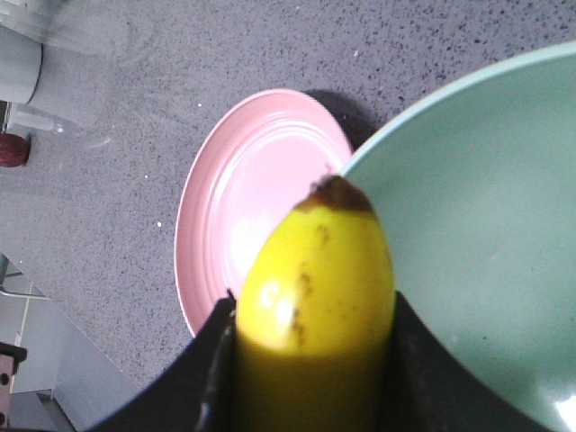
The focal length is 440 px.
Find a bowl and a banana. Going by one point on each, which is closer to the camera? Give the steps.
Bowl: pixel (466, 177), depth ≈ 16.3 cm
Banana: pixel (315, 308), depth ≈ 8.2 cm
Compare the depths: 8.2 < 16.3
Closer: banana
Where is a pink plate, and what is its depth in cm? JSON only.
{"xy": [279, 139], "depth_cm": 32.8}
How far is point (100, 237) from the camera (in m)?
0.57
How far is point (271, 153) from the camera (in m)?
0.33
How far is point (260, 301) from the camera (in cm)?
8.6
